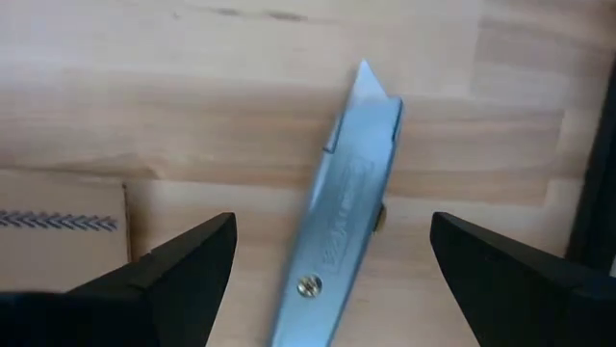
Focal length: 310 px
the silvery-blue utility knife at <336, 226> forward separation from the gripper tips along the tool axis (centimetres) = 1.3
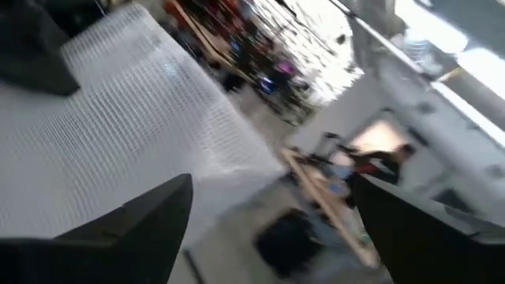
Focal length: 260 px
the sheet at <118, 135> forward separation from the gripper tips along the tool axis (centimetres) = 5.8
